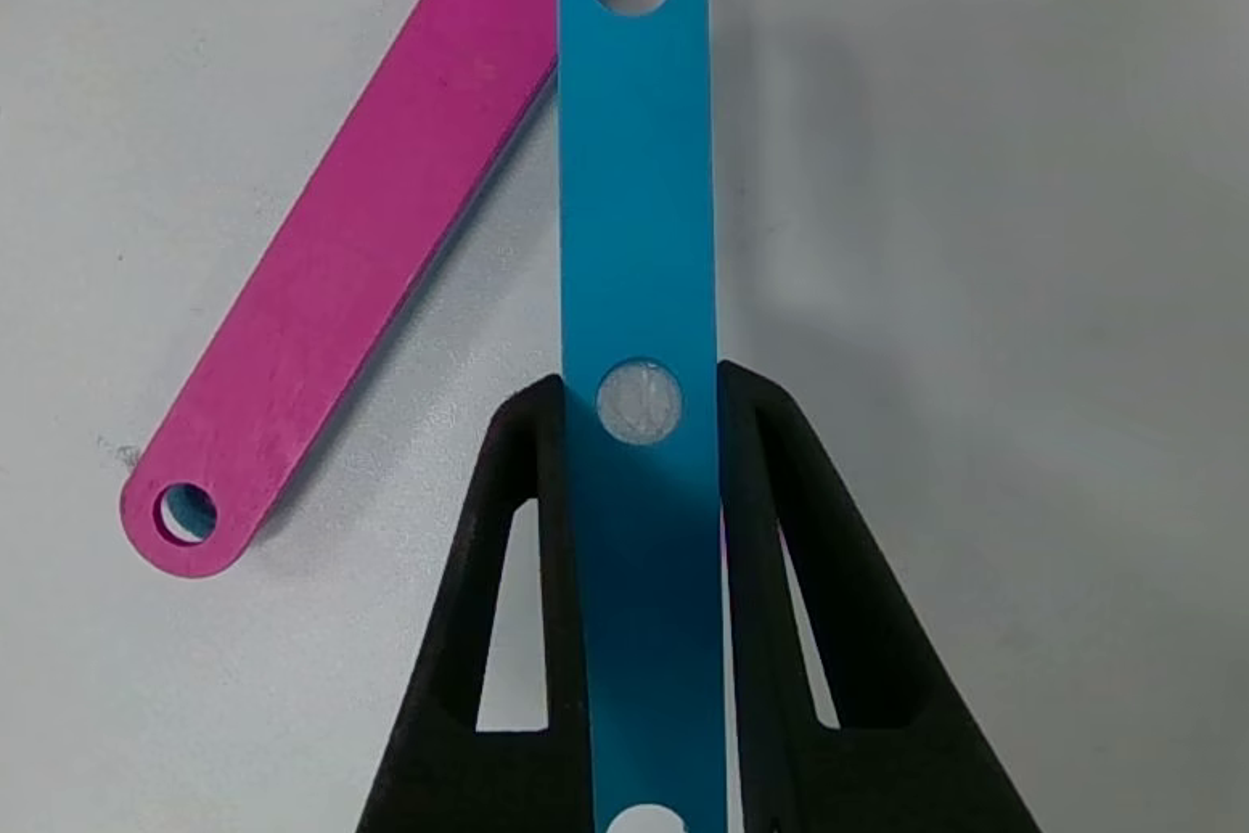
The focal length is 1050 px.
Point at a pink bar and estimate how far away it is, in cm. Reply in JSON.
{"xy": [356, 233], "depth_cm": 14.6}
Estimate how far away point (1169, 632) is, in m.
0.16
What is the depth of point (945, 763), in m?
0.09
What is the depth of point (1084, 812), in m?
0.16
